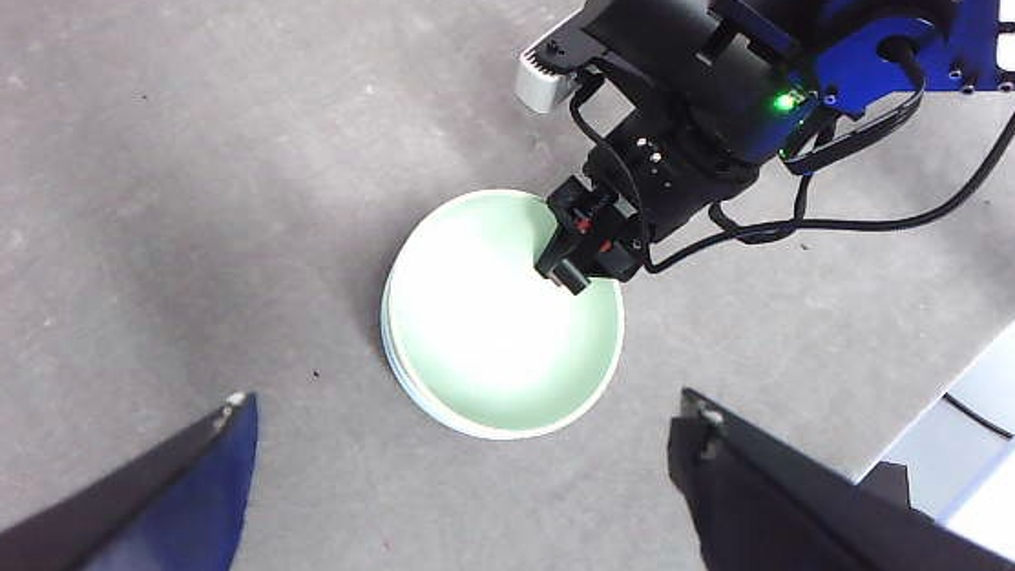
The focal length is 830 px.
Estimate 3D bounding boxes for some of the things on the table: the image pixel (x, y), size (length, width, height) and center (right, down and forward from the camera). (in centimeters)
light green plate: [490, 347]; [14.1, 12.7, 7.5]; [-1.0, 2.9, 50.1] cm

